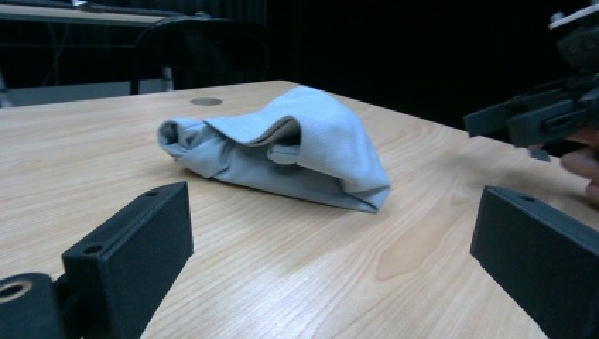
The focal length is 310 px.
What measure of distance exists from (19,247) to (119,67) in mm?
1784

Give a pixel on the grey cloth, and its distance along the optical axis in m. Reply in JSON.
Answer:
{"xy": [283, 151], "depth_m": 0.223}

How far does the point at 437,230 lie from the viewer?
222mm

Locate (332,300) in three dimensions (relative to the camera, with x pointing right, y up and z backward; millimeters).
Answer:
(18, -69, -160)

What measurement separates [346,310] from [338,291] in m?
0.012

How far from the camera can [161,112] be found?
0.419 m

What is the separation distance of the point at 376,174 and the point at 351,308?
103 millimetres

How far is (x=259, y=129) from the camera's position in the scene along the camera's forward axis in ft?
0.863

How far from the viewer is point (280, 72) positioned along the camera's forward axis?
1186 millimetres

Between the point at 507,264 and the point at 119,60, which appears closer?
the point at 507,264

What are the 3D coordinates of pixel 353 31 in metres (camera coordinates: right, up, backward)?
(0.155, 0.382, -0.847)

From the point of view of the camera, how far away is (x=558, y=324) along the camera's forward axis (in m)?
0.066

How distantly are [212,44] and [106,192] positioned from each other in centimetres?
72.1

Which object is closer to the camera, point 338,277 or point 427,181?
point 338,277

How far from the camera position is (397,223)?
227mm

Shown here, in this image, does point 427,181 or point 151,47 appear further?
point 151,47

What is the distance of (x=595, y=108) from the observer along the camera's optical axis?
0.665 feet

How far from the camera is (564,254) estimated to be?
6.4cm
